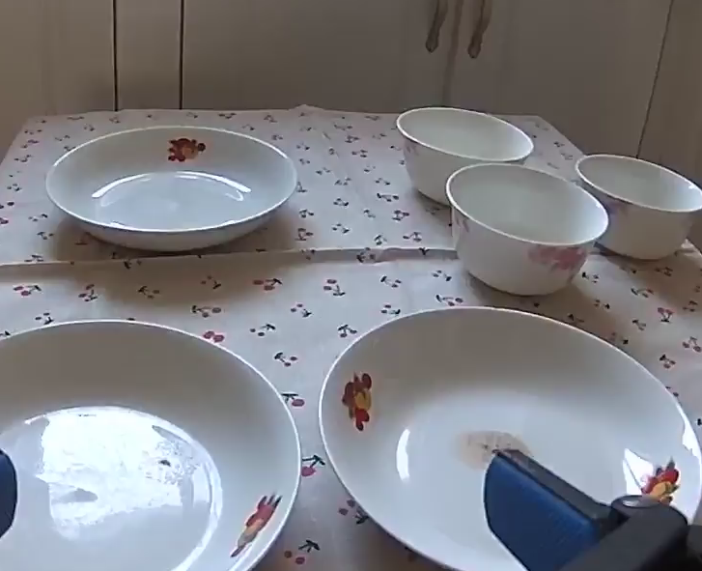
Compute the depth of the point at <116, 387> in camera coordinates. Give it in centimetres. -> 32.7
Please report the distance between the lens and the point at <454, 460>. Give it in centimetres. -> 32.2
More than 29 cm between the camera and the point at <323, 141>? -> yes
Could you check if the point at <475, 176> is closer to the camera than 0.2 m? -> no
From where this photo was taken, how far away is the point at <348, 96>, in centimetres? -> 97.0
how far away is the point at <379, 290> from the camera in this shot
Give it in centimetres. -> 44.8
